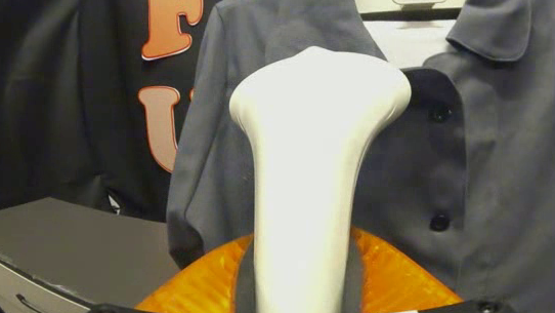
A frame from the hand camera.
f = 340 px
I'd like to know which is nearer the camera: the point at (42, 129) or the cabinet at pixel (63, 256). cabinet at pixel (63, 256)
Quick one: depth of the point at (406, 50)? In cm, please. 22.4
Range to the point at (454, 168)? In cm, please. 21.3
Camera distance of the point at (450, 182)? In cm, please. 21.6
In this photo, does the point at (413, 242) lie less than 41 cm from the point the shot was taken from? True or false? true
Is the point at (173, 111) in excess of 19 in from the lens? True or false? true
